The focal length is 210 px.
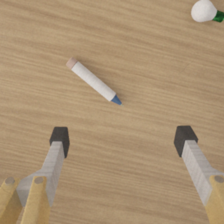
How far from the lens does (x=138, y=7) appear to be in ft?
0.84

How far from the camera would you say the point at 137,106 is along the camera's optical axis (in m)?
0.30

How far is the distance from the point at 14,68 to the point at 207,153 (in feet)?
1.01

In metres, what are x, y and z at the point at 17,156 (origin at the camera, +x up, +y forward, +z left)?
(-0.070, 0.318, 0.149)

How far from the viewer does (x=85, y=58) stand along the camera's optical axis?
274mm

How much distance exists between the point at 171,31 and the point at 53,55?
156mm

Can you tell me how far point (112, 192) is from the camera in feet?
1.12

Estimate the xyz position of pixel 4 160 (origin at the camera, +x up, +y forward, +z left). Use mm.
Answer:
(-77, 320, 170)

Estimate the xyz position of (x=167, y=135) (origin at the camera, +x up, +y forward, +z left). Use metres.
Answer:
(-0.035, 0.310, -0.082)

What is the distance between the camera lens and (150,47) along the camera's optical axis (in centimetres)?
27.1

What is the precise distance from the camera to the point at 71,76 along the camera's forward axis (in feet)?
0.92

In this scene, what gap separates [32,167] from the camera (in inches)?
12.78

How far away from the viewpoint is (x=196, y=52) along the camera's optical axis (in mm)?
274

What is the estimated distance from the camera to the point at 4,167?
0.32 meters
